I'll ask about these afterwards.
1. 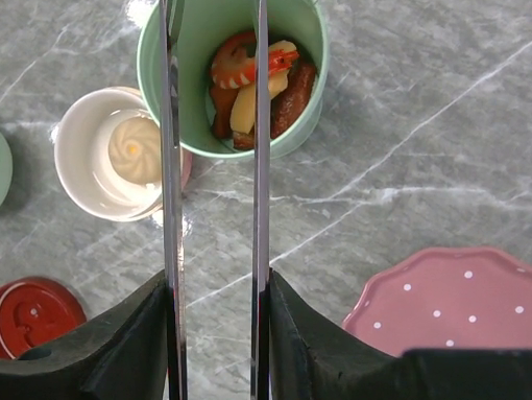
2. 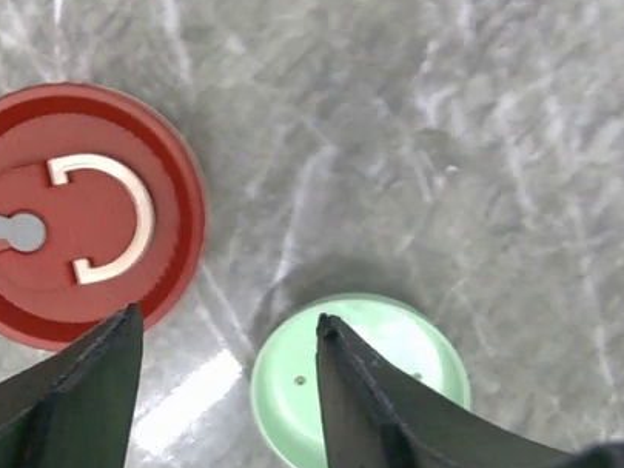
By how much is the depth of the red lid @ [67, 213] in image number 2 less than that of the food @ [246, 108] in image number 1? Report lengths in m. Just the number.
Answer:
0.047
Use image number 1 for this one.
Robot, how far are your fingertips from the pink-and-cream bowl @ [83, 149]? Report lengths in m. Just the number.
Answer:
0.281
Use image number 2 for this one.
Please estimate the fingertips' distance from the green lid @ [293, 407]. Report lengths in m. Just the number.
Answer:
0.210
